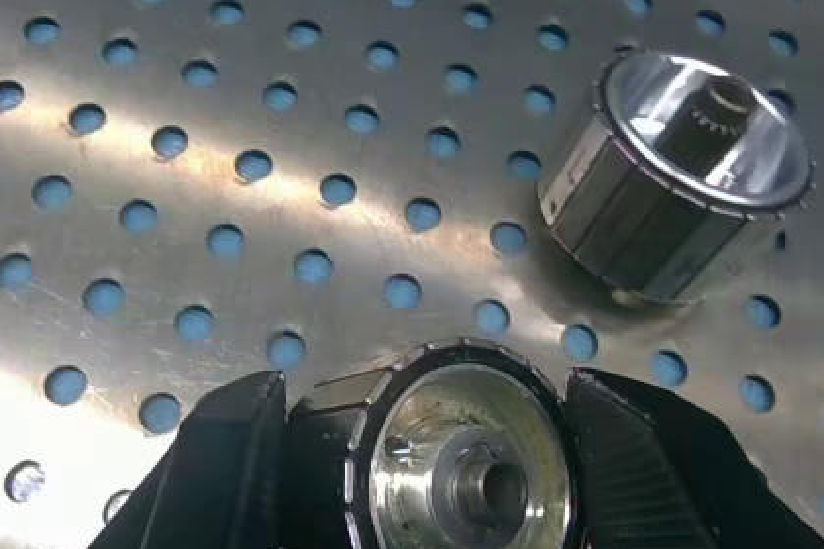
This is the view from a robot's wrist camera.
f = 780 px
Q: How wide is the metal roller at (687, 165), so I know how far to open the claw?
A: About 0.04m, judging by the image.
